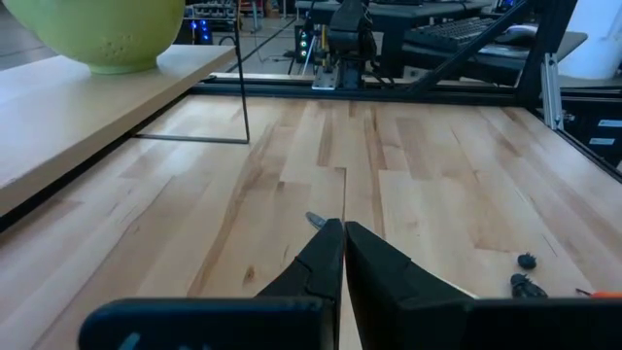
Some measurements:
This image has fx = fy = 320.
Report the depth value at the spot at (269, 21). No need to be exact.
roughly 328 centimetres
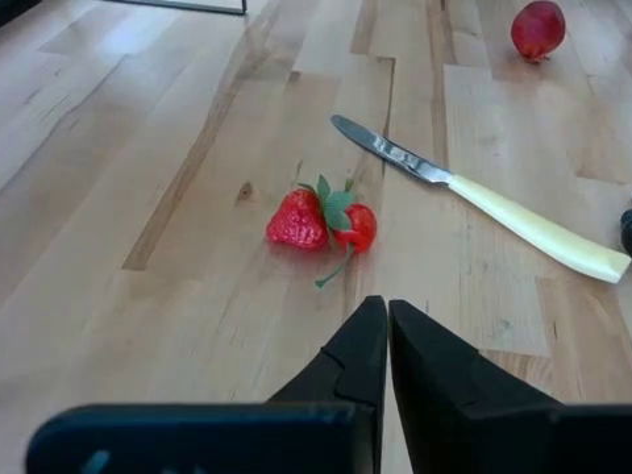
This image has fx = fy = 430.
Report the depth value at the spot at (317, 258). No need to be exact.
roughly 23 centimetres
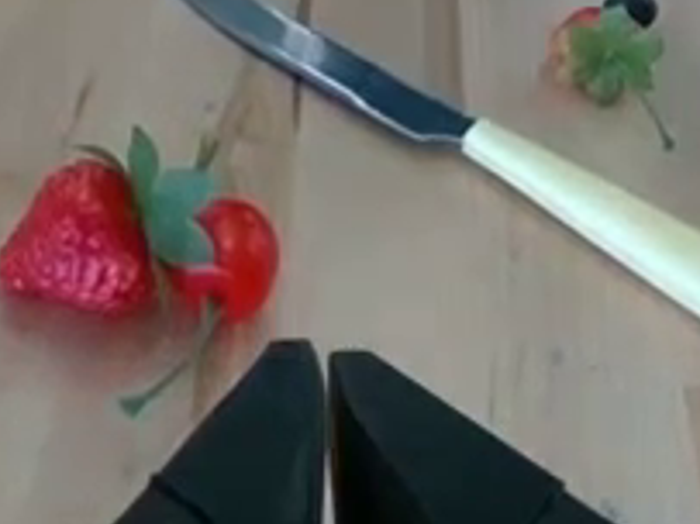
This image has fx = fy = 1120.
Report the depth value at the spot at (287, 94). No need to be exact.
roughly 29 centimetres
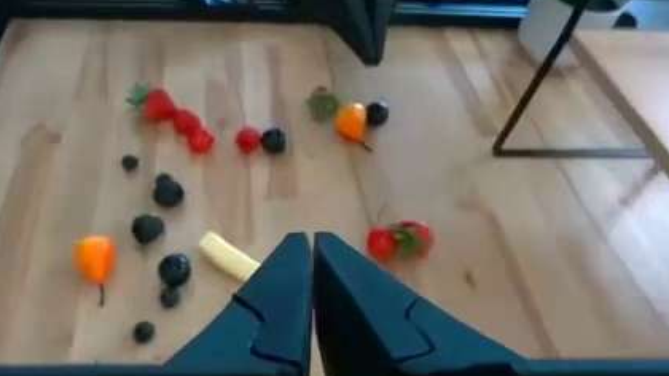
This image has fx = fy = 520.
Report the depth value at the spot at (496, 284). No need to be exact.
roughly 44 centimetres
